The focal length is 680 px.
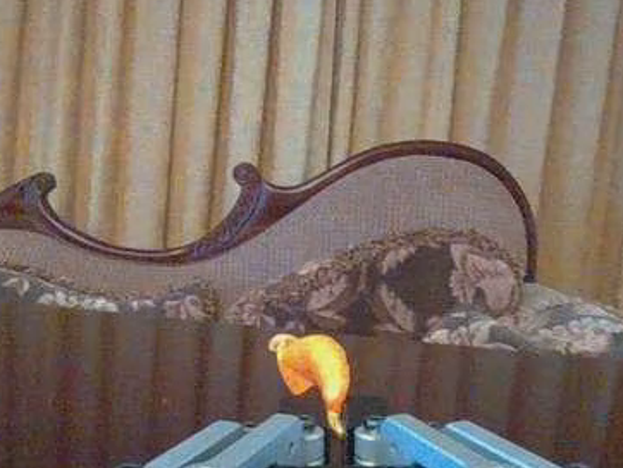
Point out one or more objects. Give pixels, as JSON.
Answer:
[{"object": "orange scrap", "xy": [315, 367]}]

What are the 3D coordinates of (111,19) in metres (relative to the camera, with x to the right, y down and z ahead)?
(-0.685, -0.733, 2.306)

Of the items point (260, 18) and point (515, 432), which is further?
point (260, 18)

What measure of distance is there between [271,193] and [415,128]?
0.749 meters

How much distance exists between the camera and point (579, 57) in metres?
2.380

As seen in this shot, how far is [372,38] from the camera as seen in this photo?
93.01 inches

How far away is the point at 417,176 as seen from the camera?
182.9 cm

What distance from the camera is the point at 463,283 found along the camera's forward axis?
1.570m

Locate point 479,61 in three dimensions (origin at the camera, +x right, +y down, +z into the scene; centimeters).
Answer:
(58.6, -60.4, 237.9)

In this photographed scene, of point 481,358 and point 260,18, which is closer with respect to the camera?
point 481,358

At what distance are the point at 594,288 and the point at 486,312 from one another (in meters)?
1.086

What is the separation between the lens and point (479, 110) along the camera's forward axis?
2395mm

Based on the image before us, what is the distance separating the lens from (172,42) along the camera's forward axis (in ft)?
7.622

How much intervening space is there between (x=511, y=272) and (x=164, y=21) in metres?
1.459

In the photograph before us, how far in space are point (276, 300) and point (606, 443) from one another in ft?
3.891

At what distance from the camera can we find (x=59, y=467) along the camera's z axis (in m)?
0.339

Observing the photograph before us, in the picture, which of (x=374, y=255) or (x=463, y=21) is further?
(x=463, y=21)

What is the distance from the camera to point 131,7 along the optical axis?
91.40 inches
